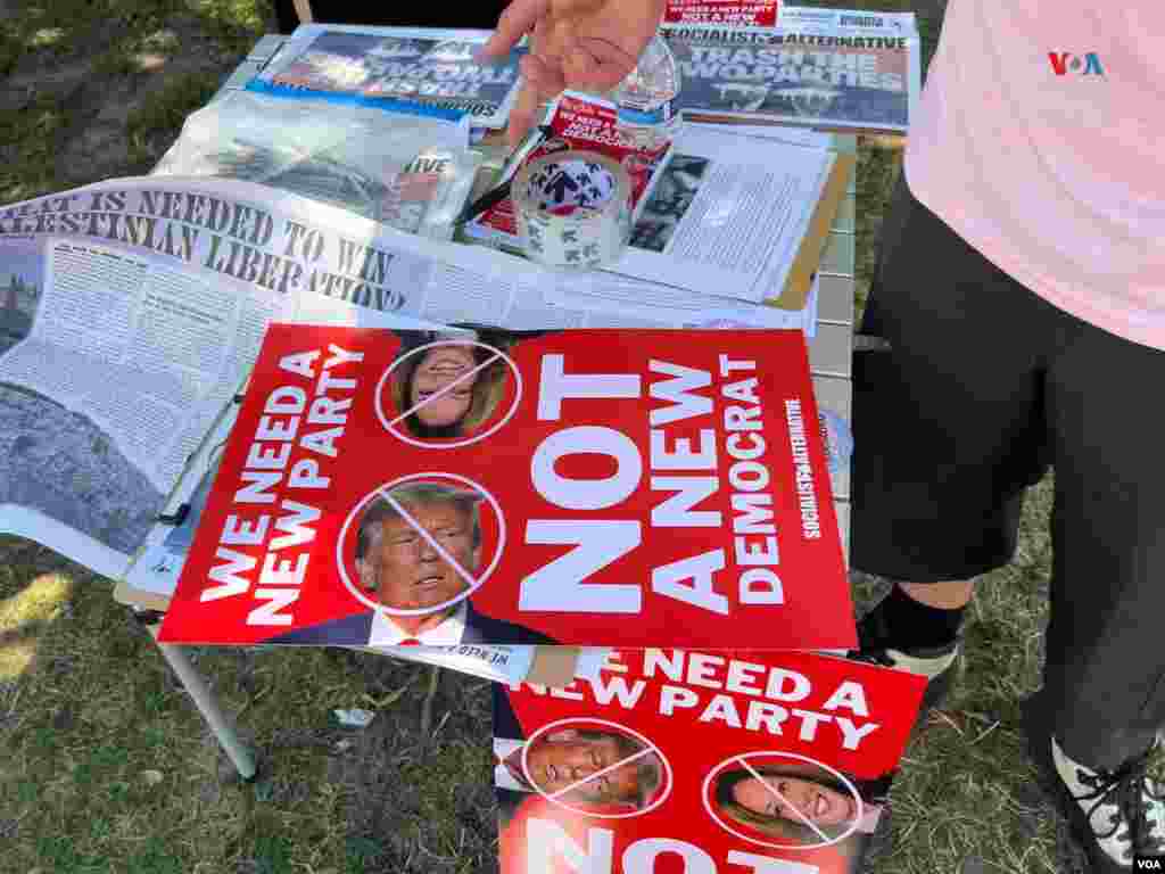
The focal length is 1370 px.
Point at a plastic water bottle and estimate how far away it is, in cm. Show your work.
Location: (650, 97)
Endpoints: (643, 148), (659, 34)
Size in pixels = sqrt((659 - 643)^2 + (148 - 34)^2) = 115 px
Physical size: about 10.4 cm
Depth = focal length * physical size / size in pixels = 1370 * 10.4 / 115 = 123.9 cm
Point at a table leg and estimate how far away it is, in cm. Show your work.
Location: (208, 709)
Endpoints: (151, 628), (253, 777)
Size in pixels = sqrt((253 - 151)^2 + (777 - 628)^2) = 181 px
Physical size: about 16.8 cm
Depth = focal length * physical size / size in pixels = 1370 * 16.8 / 181 = 127.2 cm
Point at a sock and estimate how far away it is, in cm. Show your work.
Location: (916, 621)
Endpoints: (875, 611), (958, 629)
Size in pixels = sqrt((958 - 875)^2 + (629 - 611)^2) = 85 px
Physical size: about 8.5 cm
Depth = focal length * physical size / size in pixels = 1370 * 8.5 / 85 = 137.0 cm
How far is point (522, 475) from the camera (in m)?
0.994
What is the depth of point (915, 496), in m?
1.173
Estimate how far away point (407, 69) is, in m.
1.385
